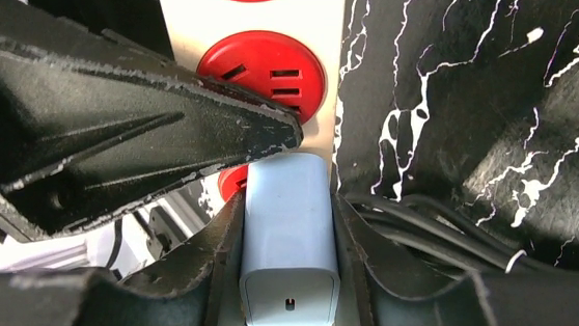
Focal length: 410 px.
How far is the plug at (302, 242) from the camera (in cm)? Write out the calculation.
True size ≈ 2.5 cm
Endpoints: (244, 242), (334, 242)
Apparent size = 334 − 244 = 90 px
Distance from the camera = focal length × true size / apparent size = 410 × 2.5 / 90 = 11.4 cm
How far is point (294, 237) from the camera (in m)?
0.112
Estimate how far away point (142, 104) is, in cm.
10.6
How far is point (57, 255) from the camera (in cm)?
66.9
